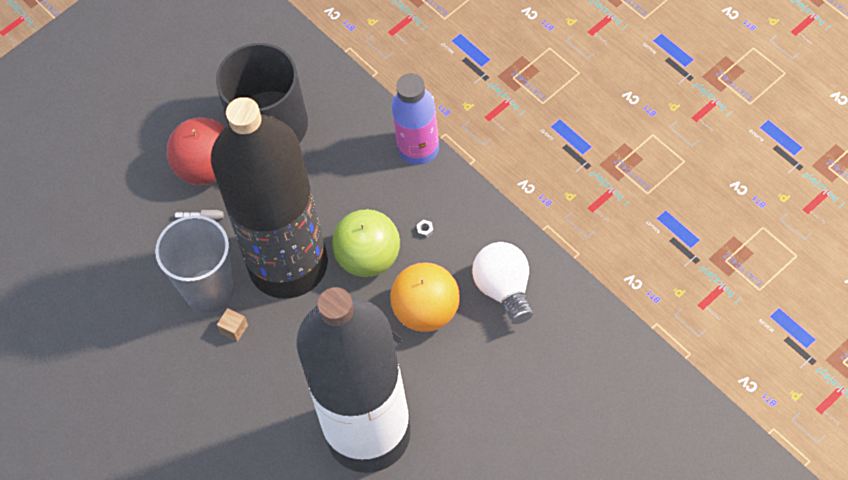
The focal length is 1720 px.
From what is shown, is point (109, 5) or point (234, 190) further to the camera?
point (109, 5)

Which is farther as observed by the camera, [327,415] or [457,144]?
[457,144]

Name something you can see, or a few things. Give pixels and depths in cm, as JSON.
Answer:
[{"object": "bottle", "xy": [355, 381], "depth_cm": 154.6}]

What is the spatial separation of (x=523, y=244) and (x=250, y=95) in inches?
14.39

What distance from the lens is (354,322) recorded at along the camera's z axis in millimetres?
1516

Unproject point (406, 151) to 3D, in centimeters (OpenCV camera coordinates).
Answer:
(-1.9, -9.8, 189.6)

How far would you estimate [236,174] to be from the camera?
1635mm

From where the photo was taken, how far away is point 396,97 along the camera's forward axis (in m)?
1.834

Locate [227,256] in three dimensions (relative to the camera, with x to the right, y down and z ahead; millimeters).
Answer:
(-203, 17, 1770)

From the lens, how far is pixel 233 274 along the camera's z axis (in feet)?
6.127

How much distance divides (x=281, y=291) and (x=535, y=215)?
1.005m

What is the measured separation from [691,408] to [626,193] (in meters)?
1.055

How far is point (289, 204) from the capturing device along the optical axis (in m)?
1.685

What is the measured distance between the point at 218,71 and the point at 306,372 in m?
0.447

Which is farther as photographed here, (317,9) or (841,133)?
(317,9)

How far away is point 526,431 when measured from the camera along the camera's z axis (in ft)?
5.779

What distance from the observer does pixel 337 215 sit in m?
1.893

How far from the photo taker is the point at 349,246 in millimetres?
1806
